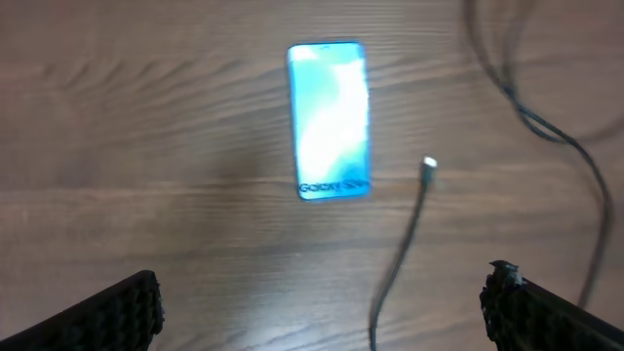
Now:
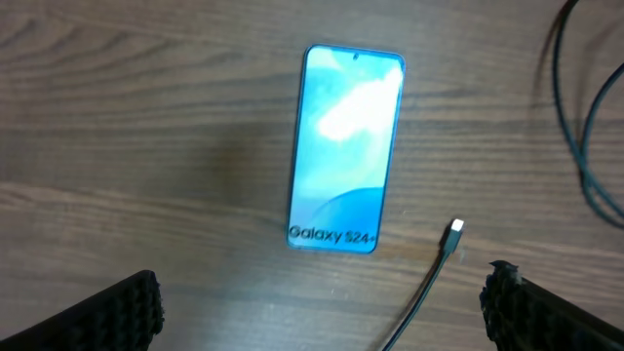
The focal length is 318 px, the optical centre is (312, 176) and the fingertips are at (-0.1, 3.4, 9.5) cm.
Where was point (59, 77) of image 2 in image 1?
[110, 101]
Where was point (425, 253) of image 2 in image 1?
[409, 189]
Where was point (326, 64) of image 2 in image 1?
[305, 57]
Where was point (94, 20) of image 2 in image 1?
[132, 55]
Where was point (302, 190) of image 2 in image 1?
[303, 154]
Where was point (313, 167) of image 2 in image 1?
[309, 135]
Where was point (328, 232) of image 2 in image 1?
[329, 184]
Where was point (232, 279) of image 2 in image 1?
[262, 237]
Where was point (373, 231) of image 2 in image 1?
[365, 177]
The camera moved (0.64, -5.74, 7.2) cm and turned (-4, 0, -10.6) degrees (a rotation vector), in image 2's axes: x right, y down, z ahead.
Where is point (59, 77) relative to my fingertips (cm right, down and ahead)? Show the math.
Match in image 1: (110, 101)
Lens distortion: small
Without the rotation = (110, 101) rotated by (4, 0, 10.6) degrees = (125, 40)
Parallax in x = 125 - 59 = 66 px
Pixels from centre = 125 - 312 = -187 px
Depth = (focal length * move right - pixels from centre * move ahead) / parallax = (318 * 0.64 - (-187) * 7.2) / 66 = (203.52 - (-1346.4)) / 66 = 1549.92 / 66 = 23.5 cm
Right of the camera ≈ -19.0 cm
Down from the camera ≈ -7.4 cm
Offset = (right, down, depth) - fingertips = (-19.0, -7.4, 23.5) - (-0.1, 3.4, 9.5) = (-18.9, -10.8, 14.0) cm
Between the fingers? no
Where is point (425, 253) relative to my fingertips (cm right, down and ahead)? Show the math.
Match in image 1: (409, 189)
Lens distortion: small
Without the rotation = (409, 189) rotated by (4, 0, 10.6) degrees = (407, 184)
Parallax in y = 184 - 253 = -69 px
Pixels from centre = 184 - 176 = 8 px
Depth = (focal length * move down - pixels from centre * move ahead) / parallax = (318 * (-5.74) - 8 * 7.2) / (-69) = (-1825.32 - 57.6) / (-69) = -1882.92 / (-69) = 27.3 cm
Right of the camera = (x - centre x) * depth / focal length = (425 - 312) * 27.3 / 318 = 9.7 cm
Down from the camera = (y - centre y) * depth / focal length = (253 - 176) * 27.3 / 318 = 6.6 cm
Offset = (right, down, depth) - fingertips = (9.7, 6.6, 27.3) - (-0.1, 3.4, 9.5) = (9.8, 3.2, 17.8) cm
Between the fingers? no
